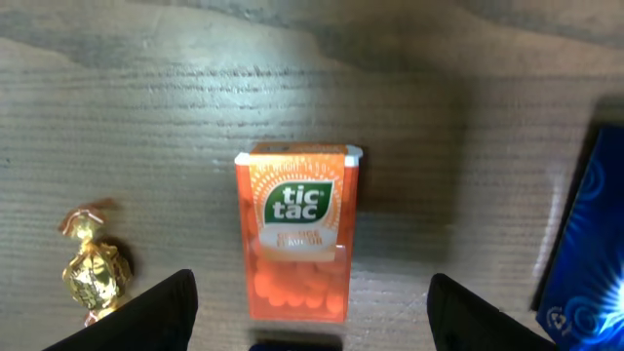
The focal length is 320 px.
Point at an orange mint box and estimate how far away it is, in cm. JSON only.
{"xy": [295, 175], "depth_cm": 9.7}
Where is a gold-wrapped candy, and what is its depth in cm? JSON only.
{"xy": [96, 273], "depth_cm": 11.8}
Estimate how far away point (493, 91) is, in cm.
9.9
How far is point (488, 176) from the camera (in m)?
0.11
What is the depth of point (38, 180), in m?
0.12
